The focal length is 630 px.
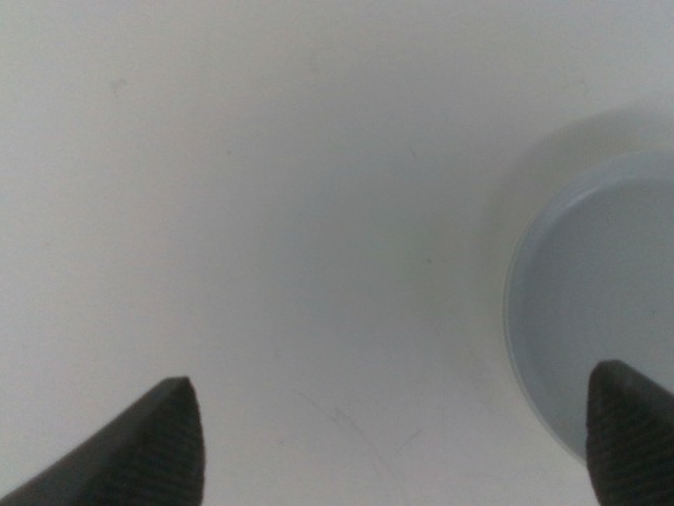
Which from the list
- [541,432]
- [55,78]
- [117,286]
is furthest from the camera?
[55,78]

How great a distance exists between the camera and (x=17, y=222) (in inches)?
14.60

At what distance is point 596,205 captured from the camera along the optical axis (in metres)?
0.362

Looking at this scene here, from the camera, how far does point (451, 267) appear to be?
36.0 cm

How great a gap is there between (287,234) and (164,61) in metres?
0.128

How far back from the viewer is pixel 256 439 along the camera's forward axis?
345 mm

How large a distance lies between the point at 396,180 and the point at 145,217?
144 mm

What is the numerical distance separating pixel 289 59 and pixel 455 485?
263mm

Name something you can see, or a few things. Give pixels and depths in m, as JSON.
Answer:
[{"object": "bowl", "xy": [669, 302], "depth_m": 0.348}]

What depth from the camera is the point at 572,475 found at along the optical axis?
1.098 ft

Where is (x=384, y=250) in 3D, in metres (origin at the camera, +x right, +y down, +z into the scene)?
(0.027, -0.001, 0.363)

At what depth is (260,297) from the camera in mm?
359

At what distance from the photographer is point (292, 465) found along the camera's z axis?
342mm

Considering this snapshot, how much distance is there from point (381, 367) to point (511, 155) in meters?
0.147

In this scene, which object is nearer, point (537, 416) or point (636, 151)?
point (537, 416)

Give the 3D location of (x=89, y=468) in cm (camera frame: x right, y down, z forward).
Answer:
(-3.2, 2.8, 8.6)

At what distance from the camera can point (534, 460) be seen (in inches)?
13.26

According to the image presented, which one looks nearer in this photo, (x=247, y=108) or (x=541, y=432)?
(x=541, y=432)
